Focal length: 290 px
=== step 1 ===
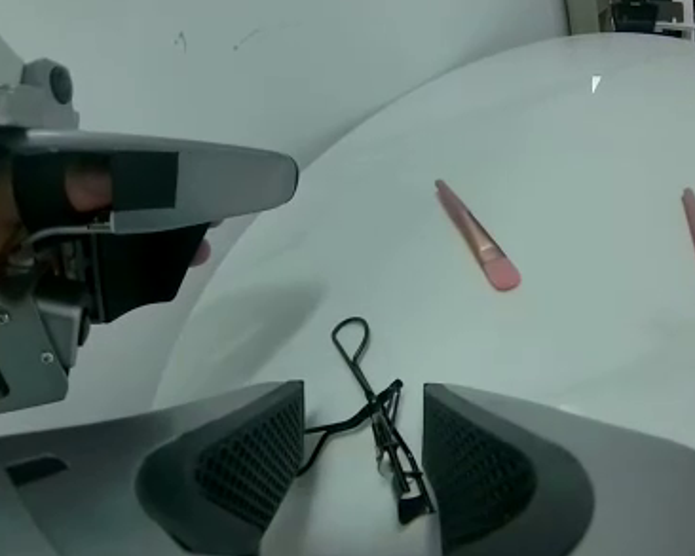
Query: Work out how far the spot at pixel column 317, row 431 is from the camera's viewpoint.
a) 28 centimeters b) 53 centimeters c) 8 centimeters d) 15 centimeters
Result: d
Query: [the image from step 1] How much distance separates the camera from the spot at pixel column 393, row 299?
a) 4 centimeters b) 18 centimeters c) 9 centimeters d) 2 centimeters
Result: b
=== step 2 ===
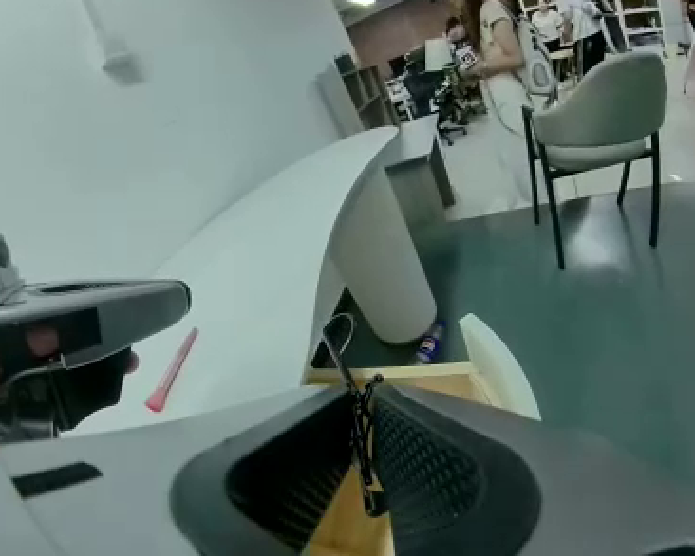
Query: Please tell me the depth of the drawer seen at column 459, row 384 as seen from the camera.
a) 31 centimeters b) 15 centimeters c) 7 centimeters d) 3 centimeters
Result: a
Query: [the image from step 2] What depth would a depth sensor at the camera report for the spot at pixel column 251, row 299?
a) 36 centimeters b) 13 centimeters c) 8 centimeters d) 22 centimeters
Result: a
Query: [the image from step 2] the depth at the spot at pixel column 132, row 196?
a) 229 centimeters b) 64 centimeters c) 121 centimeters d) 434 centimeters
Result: b
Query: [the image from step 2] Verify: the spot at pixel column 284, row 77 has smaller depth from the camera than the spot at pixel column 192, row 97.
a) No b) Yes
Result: a
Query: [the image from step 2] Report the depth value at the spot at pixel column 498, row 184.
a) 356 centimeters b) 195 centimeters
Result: b
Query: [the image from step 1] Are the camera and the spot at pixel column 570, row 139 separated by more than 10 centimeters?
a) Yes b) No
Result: a
